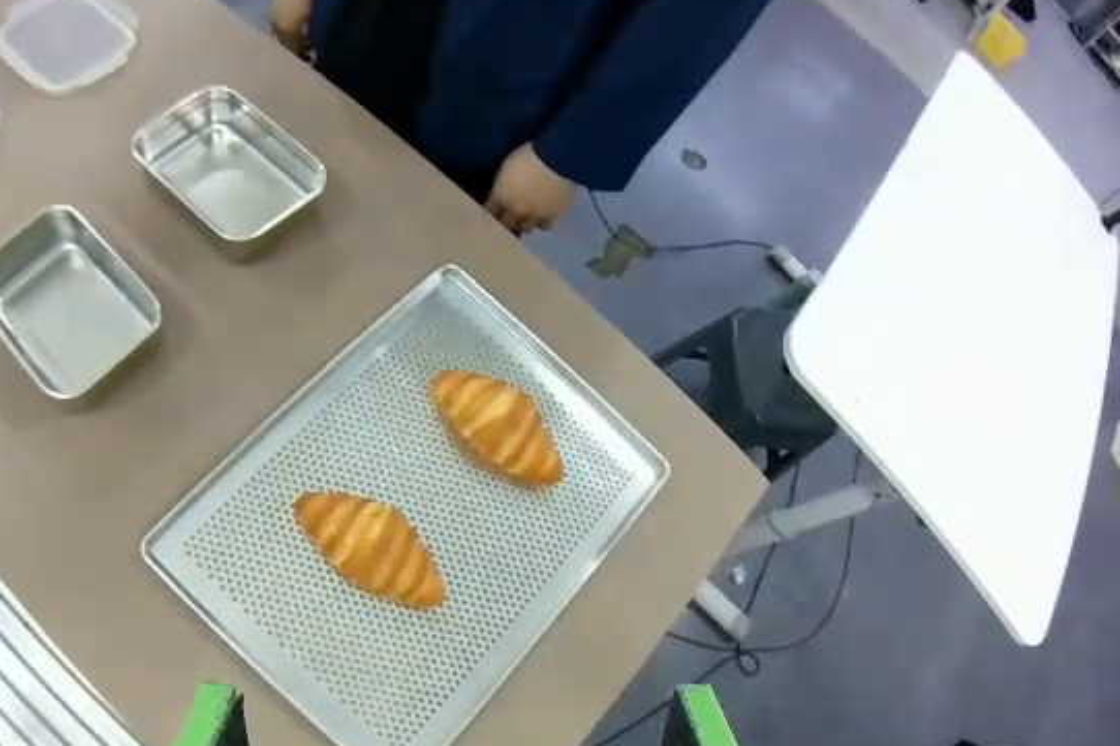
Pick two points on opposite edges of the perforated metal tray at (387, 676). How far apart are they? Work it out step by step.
True size ≈ 30.8 cm
Edges: (288, 401), (538, 637)
Apparent size = sqrt((538 - 288)^2 + (637 - 401)^2) = 344 px
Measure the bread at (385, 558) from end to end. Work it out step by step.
True size ≈ 13.5 cm
Edges: (319, 492), (433, 606)
Apparent size = sqrt((433 - 319)^2 + (606 - 492)^2) = 161 px
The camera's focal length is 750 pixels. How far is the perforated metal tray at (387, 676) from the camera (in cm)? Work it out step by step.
Depth = focal length * true size / apparent size = 750 * 30.8 / 344 = 67.2 cm
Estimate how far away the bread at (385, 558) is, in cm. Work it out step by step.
Depth = focal length * true size / apparent size = 750 * 13.5 / 161 = 62.9 cm
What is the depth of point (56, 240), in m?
0.63
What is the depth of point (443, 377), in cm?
67.5
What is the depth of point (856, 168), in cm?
226.0
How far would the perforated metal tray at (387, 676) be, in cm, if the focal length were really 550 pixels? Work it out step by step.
Depth = focal length * true size / apparent size = 550 * 30.8 / 344 = 49.2 cm
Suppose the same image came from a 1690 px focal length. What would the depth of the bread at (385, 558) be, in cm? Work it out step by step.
Depth = focal length * true size / apparent size = 1690 * 13.5 / 161 = 141.7 cm
